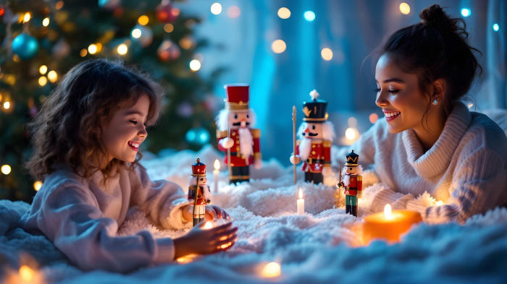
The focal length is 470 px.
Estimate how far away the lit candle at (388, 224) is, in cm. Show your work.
Edges: (363, 222), (421, 220)
Real size ≈ 15.8 cm
Size in the image = √((421 − 363)² + (222 − 220)²) = 58 px
Distance from the camera = focal length × real size / size in the image = 470 × 15.8 / 58 = 128.0 cm
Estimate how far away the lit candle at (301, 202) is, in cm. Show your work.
Edges: (300, 187), (300, 214)
Real size ≈ 9.3 cm
Size in the image = 214 − 187 = 27 px
Distance from the camera = focal length × real size / size in the image = 470 × 9.3 / 27 = 161.9 cm
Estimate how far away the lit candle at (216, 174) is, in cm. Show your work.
Edges: (217, 159), (214, 193)
Real size ≈ 14.8 cm
Size in the image = √((217 − 214)² + (193 − 159)²) = 34 px
Distance from the camera = focal length × real size / size in the image = 470 × 14.8 / 34 = 204.6 cm
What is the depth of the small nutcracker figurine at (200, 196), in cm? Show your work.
Edges: (196, 158), (202, 221)
Real size ≈ 19.6 cm
Size in the image = √((202 − 196)² + (221 − 158)²) = 63 px
Distance from the camera = focal length × real size / size in the image = 470 × 19.6 / 63 = 146.2 cm
